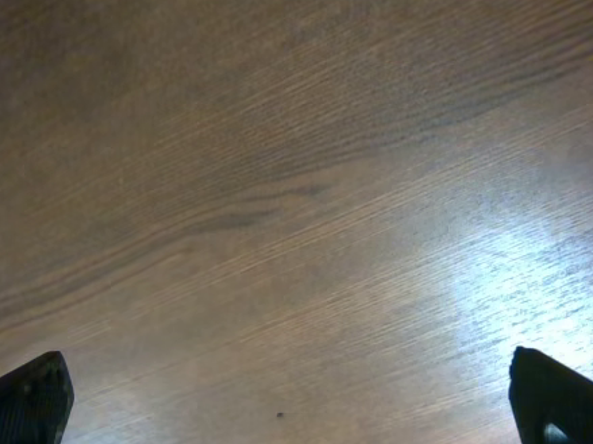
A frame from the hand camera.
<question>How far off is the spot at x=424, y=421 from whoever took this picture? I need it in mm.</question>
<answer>approximately 333 mm</answer>
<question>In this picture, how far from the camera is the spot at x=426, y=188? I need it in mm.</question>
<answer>approximately 284 mm</answer>
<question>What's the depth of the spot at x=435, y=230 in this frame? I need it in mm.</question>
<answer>approximately 292 mm</answer>
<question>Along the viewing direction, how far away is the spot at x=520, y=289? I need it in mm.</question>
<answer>approximately 303 mm</answer>
